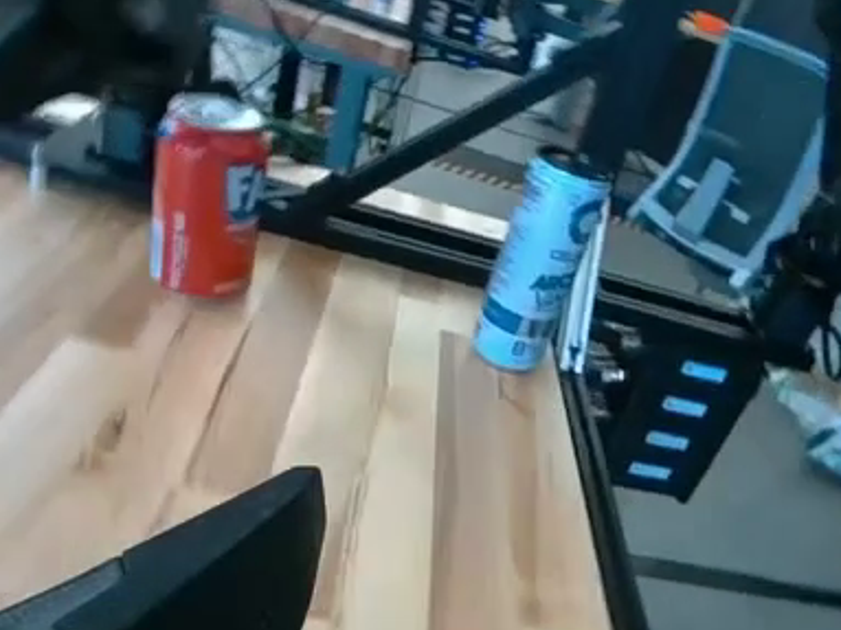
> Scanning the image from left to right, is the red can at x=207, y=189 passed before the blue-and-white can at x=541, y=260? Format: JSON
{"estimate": "yes"}
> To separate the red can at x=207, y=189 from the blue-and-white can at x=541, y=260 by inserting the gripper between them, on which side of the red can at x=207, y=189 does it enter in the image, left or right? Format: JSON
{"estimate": "right"}
